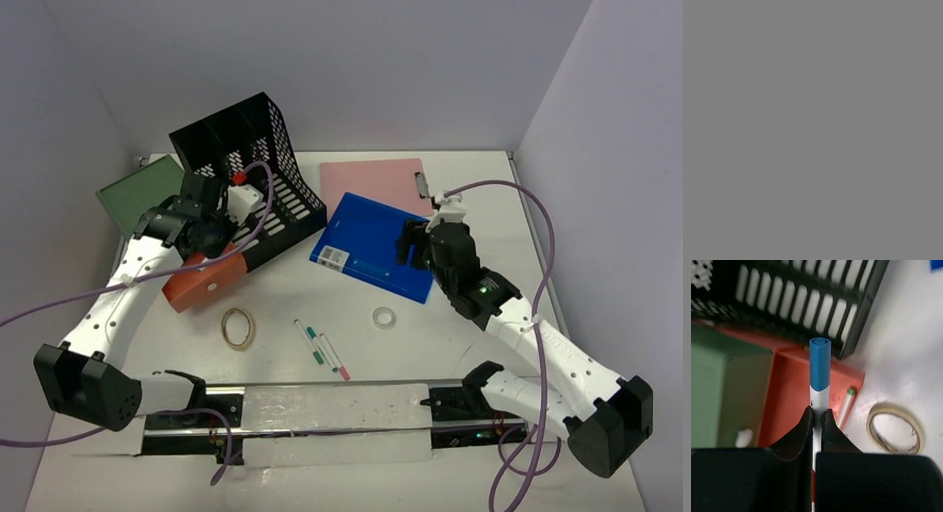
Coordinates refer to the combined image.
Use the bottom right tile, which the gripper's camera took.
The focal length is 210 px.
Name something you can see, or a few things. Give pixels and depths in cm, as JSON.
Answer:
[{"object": "orange box", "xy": [788, 391], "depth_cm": 31.3}, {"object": "blue-capped marker", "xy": [819, 370], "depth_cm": 12.1}]

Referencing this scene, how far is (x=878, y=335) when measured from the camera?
0.32 m

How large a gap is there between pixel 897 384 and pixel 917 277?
0.523ft

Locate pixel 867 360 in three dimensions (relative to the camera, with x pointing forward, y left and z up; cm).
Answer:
(33.7, -8.3, 4.2)

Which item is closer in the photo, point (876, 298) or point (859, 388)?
point (859, 388)

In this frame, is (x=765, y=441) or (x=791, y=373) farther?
(x=765, y=441)

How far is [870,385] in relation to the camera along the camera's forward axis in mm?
345

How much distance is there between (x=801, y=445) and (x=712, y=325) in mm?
218

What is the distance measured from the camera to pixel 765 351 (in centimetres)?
20.9

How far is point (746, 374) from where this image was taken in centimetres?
19.3

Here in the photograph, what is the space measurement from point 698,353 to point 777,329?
6.48 inches

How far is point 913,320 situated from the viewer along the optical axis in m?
0.30

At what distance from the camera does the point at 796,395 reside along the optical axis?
12.23 inches

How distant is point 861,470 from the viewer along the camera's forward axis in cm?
3.2

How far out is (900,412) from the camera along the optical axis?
12.78 inches

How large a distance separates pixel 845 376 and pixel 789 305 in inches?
7.90

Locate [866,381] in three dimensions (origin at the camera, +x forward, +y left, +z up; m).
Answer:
(0.346, -0.085, 0.007)

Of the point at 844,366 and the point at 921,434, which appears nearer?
the point at 844,366
